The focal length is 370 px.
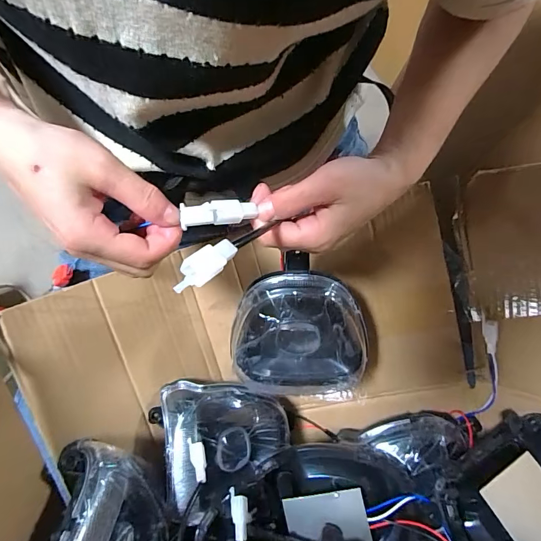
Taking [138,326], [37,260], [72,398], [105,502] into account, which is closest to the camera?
[105,502]

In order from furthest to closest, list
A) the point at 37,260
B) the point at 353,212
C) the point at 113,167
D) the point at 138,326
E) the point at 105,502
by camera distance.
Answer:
the point at 37,260 → the point at 138,326 → the point at 105,502 → the point at 353,212 → the point at 113,167

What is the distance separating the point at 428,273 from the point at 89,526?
0.351 metres

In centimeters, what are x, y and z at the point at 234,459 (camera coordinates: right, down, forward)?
(-3.5, 18.4, 36.5)

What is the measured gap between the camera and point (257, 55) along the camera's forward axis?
18.7cm

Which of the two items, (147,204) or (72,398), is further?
(72,398)

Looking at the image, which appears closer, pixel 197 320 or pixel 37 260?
pixel 197 320

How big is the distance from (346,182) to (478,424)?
1.069 feet

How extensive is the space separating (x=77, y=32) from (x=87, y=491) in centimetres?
29.7

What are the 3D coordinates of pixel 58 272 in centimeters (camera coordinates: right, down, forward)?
(-20.1, 0.2, 35.6)

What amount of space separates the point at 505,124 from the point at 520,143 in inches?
1.08

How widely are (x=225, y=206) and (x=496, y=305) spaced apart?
0.274 meters

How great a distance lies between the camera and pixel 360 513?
0.322 m

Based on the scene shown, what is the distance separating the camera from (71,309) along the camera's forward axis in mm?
330

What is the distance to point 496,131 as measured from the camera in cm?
41.7

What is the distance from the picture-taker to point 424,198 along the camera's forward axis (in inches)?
13.99

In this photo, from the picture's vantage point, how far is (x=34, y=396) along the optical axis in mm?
308

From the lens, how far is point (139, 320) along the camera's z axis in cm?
36.6

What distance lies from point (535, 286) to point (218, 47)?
0.310 metres

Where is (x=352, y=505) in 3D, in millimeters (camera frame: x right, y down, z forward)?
(71, 203, 323)

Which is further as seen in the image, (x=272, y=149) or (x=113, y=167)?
(x=272, y=149)

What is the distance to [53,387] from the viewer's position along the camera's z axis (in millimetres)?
319

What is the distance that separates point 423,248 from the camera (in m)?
0.363
